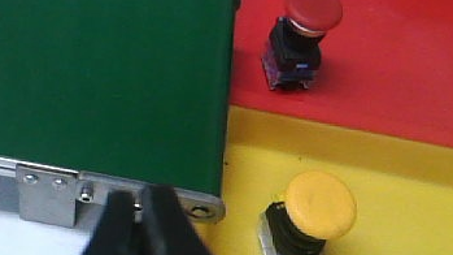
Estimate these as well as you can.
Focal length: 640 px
Prompt: Suppose the photo fades out column by column, beginning on the right. Is the red tray at [441, 53] gone before the middle of the picture?
Response: yes

Prompt: After rotating the image 180 degrees, would the yellow button at [319, 202] be shown higher than the red button at [314, 7]?
Response: yes

Prompt: If the left half of the photo were blacked out, could you still see the red button at [314, 7]?
Response: yes

